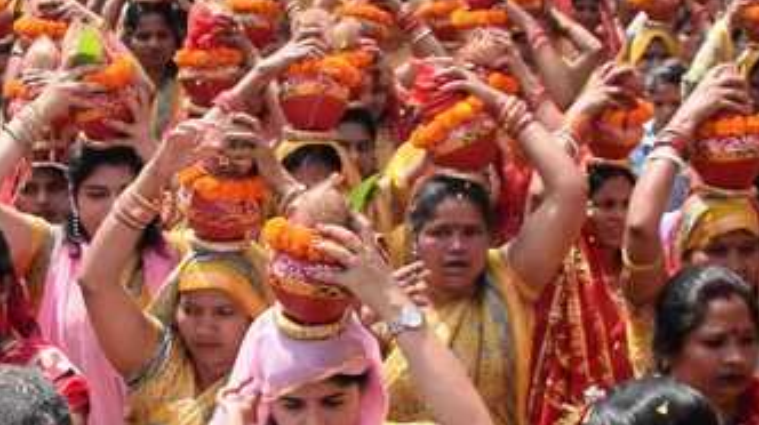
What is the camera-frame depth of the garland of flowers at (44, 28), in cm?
746.3
